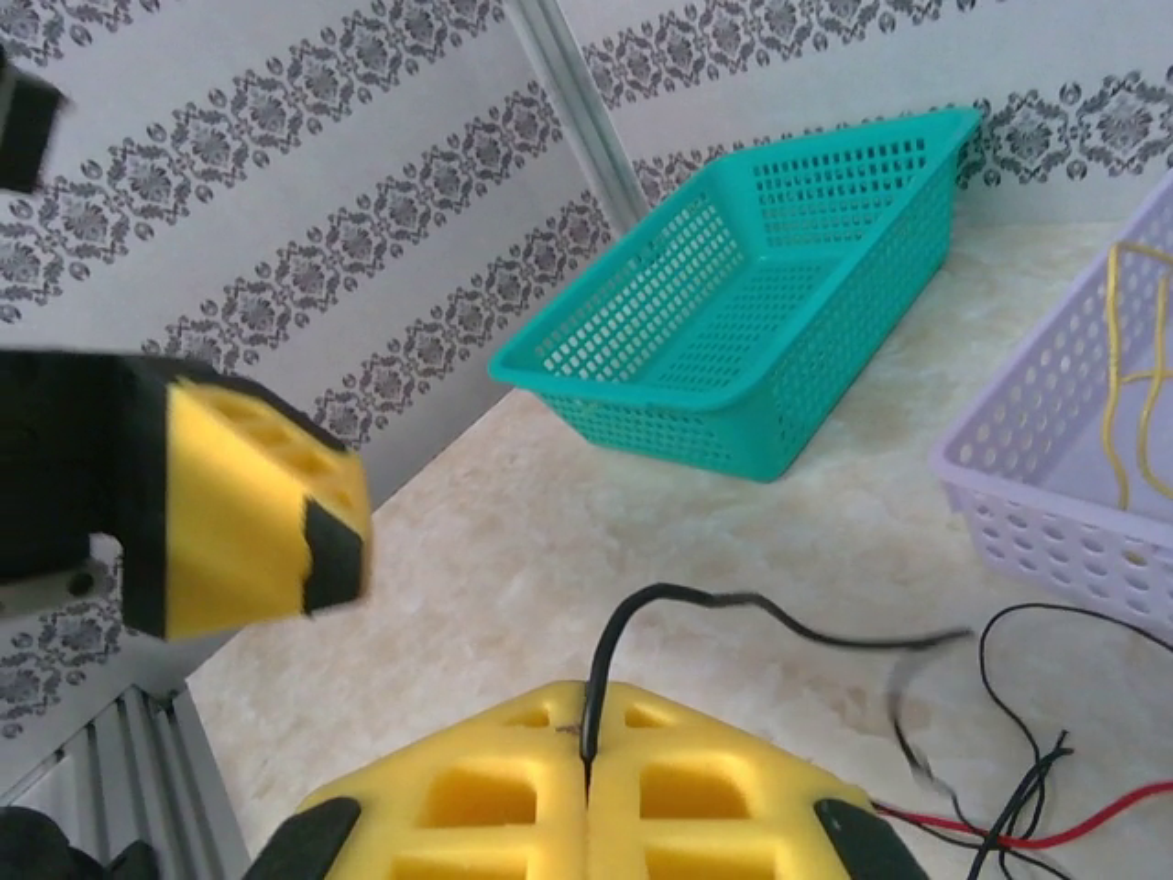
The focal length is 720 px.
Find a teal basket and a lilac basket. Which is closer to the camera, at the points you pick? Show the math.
Teal basket: at (710, 340), depth: about 64.9 cm
Lilac basket: at (1019, 462), depth: about 36.2 cm
Comparison: 36.2 < 64.9
Answer: lilac basket
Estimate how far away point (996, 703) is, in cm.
30.9
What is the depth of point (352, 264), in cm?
71.6
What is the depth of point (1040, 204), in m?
0.552
